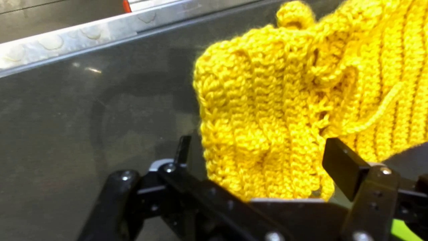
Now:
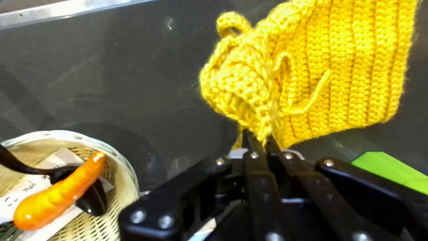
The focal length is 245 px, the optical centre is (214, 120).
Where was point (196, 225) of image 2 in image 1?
on the gripper
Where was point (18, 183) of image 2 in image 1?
out of view
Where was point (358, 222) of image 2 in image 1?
on the gripper
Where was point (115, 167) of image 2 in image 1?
out of view
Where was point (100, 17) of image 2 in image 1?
out of view
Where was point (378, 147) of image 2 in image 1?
hidden
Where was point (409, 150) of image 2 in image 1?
hidden
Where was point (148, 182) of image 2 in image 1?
out of view
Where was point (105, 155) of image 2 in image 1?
out of view
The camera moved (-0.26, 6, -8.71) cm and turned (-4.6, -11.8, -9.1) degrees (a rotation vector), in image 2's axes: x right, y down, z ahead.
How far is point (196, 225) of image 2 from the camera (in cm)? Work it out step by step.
Same point in image 1: it moves with the camera, so can't triangulate
Depth by eye ≈ 10.3 cm
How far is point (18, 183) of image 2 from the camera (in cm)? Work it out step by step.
Same point in image 1: out of view, so can't triangulate
Depth by eye ≈ 27.4 cm
